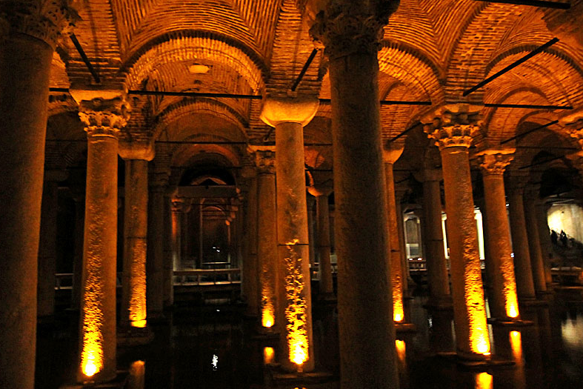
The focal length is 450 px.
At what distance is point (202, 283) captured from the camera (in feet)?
70.0

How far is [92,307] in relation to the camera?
6571 mm

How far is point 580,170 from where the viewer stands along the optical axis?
477 inches

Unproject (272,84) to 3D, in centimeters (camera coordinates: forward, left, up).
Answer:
(762, 34, 185)

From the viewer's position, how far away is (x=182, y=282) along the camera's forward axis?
21.5m

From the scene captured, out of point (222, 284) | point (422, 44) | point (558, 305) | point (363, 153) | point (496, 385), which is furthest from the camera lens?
point (222, 284)

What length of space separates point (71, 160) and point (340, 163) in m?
12.7

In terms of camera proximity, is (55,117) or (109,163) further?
(55,117)

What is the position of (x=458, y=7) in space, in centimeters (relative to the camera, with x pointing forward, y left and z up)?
(788, -280, 315)

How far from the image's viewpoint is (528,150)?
16.1 meters

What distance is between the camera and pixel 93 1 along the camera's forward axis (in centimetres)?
643

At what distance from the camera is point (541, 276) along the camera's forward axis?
17.2 metres

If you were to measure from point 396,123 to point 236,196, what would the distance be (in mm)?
9723

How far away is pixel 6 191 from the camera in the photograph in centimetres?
354

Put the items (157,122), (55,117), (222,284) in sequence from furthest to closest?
(222,284) > (55,117) > (157,122)

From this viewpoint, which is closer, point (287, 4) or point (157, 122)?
point (287, 4)

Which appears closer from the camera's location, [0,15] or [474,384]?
[0,15]

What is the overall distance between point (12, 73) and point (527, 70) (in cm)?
981

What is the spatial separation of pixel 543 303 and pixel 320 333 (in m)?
8.08

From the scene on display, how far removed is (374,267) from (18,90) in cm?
343

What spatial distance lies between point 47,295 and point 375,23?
12.5 metres

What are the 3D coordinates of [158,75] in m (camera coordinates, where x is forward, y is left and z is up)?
(10.21, 3.05, 2.73)

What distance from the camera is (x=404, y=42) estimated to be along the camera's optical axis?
8.45 metres
